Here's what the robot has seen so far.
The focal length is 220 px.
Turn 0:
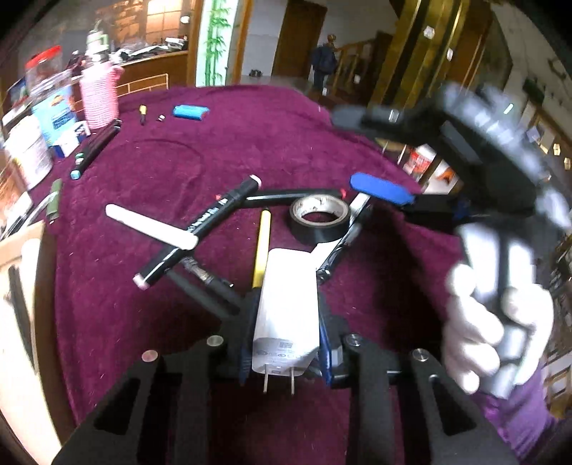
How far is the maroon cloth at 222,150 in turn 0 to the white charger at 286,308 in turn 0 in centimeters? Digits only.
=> 26.5
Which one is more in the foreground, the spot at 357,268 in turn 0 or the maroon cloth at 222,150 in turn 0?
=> spot at 357,268 in turn 0
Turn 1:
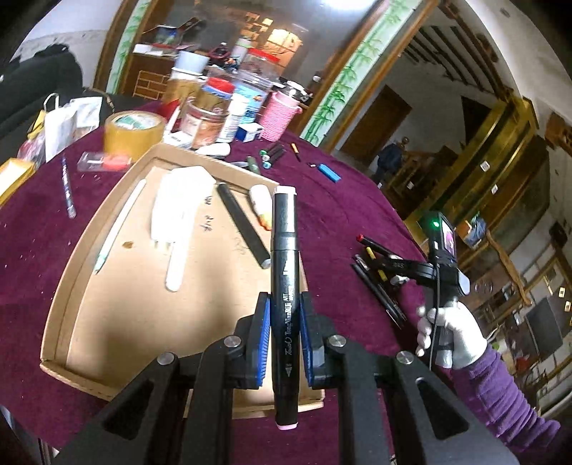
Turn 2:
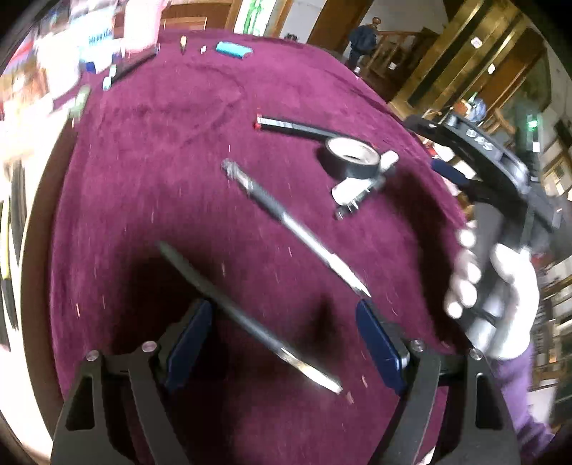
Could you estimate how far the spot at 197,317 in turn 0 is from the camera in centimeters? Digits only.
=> 14.7
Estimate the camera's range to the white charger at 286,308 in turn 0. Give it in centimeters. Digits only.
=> 9.2
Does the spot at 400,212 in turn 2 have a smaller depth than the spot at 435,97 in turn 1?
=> Yep
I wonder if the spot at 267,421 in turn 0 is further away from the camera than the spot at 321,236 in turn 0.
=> Nope
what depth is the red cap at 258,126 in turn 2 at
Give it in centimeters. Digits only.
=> 20.0
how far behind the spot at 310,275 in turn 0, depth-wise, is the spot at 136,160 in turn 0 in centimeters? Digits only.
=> 13.4
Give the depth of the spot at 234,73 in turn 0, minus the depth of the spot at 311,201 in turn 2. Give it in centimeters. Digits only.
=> 76.9
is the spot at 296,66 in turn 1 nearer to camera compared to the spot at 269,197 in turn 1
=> Nope
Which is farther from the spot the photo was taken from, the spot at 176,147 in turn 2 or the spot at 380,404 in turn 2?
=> spot at 176,147 in turn 2
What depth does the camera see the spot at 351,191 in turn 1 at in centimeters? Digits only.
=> 63.0
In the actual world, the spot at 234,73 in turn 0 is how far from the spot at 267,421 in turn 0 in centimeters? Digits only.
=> 138.2
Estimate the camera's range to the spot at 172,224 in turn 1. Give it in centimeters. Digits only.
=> 19.6
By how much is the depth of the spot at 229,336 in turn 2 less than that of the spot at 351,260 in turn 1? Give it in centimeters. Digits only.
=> 24.9
